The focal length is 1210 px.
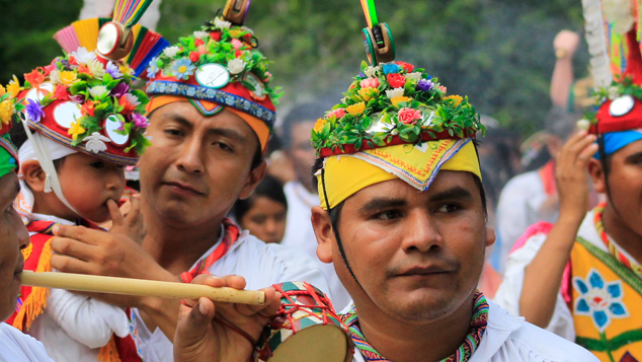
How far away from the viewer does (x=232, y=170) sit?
13.4ft

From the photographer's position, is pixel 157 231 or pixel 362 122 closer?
pixel 362 122

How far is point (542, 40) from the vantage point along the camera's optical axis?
13687mm

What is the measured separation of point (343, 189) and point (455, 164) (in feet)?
0.87

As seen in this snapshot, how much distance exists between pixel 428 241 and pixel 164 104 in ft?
5.29

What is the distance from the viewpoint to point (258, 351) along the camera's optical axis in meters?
2.31

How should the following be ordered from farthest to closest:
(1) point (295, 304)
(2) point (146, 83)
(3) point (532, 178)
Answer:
(3) point (532, 178) > (2) point (146, 83) > (1) point (295, 304)

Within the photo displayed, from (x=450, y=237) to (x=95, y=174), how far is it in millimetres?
1302

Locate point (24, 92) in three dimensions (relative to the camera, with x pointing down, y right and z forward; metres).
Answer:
(-0.28, -0.92, 3.72)

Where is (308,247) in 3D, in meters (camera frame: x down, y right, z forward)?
(0.42, -0.08, 7.56)

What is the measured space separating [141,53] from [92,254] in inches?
61.0

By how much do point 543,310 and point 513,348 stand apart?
1.55m

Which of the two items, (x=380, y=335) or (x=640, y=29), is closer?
(x=380, y=335)

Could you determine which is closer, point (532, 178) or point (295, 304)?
point (295, 304)

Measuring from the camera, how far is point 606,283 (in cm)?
463

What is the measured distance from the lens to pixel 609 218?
480 cm

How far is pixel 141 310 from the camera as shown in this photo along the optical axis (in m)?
2.95

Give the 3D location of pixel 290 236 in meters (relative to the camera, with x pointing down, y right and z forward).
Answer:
(0.36, -0.20, 7.84)

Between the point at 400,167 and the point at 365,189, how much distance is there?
0.35ft

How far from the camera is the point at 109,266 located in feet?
8.62

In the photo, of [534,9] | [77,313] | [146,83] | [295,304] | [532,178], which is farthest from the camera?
[534,9]

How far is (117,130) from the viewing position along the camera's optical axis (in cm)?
357

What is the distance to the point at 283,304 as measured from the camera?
2.35 m
